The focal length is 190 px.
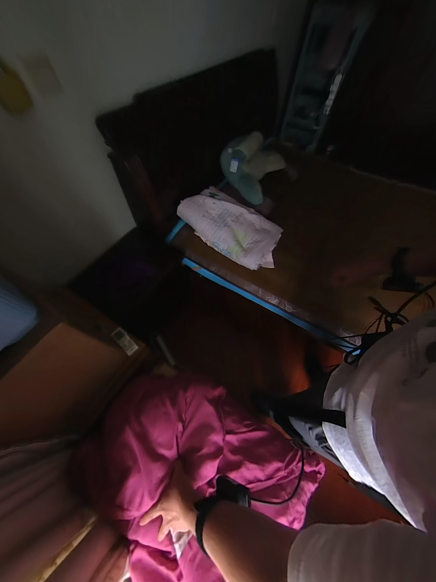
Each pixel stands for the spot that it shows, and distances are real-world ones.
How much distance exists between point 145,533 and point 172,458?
0.523 ft

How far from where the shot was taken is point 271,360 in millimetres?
1294

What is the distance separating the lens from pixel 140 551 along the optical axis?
1.487 feet

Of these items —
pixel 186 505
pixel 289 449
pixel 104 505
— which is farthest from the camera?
pixel 289 449

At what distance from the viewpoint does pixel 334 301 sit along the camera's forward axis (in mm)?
1111

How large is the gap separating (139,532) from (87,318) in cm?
64.4

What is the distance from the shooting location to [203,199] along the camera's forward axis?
3.941 feet

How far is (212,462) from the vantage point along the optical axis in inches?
19.25

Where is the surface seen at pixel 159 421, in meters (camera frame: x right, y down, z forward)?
(-0.164, 0.365, 0.530)

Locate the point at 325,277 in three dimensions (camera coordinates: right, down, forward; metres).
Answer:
(0.633, -0.078, 1.111)

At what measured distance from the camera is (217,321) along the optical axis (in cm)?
135.5

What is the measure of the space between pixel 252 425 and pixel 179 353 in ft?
2.65

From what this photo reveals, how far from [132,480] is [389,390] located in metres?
0.60

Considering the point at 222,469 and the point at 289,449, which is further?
the point at 289,449

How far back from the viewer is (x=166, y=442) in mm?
500

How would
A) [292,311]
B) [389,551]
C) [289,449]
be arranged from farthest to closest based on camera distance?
1. [292,311]
2. [289,449]
3. [389,551]

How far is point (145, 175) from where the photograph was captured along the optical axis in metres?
0.97

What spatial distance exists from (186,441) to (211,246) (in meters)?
1.00

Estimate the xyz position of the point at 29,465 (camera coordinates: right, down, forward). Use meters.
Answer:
(-0.451, 0.418, 0.454)

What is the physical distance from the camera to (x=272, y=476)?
50.3 centimetres

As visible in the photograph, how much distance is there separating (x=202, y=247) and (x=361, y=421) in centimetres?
108.1

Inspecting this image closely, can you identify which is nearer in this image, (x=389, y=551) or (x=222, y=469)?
(x=389, y=551)

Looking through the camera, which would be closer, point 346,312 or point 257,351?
point 346,312
